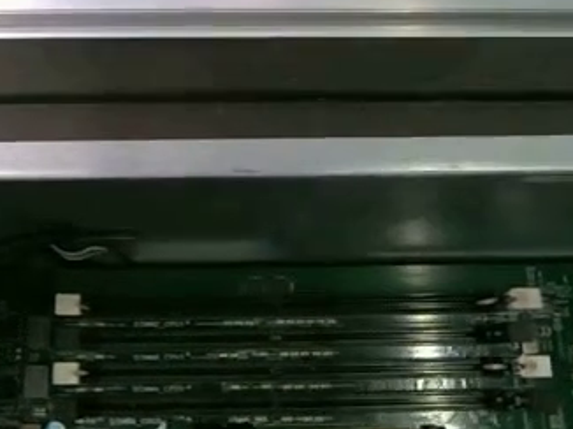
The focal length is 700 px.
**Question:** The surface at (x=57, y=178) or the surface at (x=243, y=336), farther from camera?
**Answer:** surface at (x=243, y=336)

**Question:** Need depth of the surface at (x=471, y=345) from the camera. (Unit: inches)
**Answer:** 9.4

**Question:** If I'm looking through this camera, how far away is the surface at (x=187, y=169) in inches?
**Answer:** 3.4

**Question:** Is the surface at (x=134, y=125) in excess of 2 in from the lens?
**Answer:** yes

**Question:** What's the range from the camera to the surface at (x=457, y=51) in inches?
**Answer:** 3.7

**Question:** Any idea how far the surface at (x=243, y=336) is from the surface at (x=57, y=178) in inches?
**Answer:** 6.0

